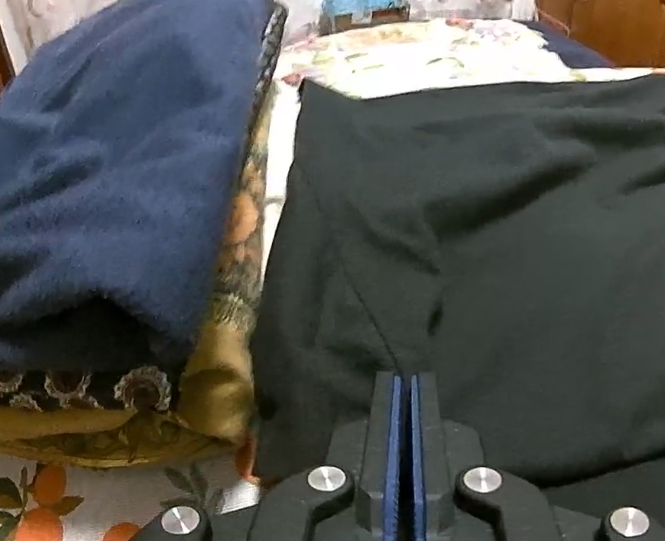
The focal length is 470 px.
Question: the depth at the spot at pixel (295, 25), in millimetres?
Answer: 1725

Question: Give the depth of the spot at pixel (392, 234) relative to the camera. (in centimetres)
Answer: 17.2

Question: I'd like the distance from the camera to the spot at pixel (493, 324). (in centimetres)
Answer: 15.3

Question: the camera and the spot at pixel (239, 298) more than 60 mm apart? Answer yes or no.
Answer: yes

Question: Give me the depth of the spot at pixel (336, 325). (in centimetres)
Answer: 14.5

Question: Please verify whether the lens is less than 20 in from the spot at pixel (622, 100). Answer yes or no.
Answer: yes

